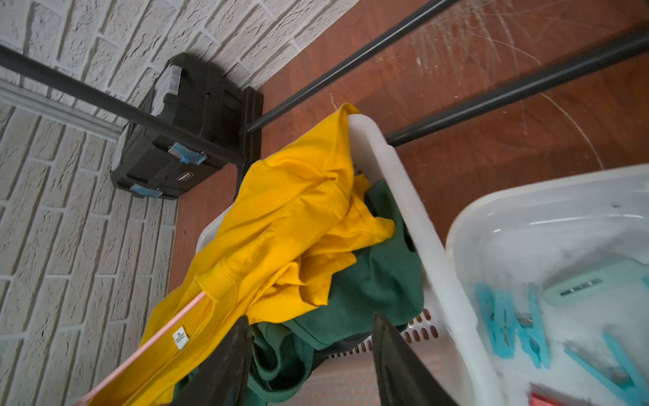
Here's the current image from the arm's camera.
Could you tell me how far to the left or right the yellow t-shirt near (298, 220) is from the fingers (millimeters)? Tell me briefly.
Probably 15 mm to the left.
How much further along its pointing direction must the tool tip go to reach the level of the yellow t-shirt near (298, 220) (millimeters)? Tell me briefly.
I'd say 114 mm.
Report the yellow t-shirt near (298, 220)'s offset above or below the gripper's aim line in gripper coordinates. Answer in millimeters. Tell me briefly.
Shift 21 mm down.
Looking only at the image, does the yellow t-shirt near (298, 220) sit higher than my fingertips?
Yes.
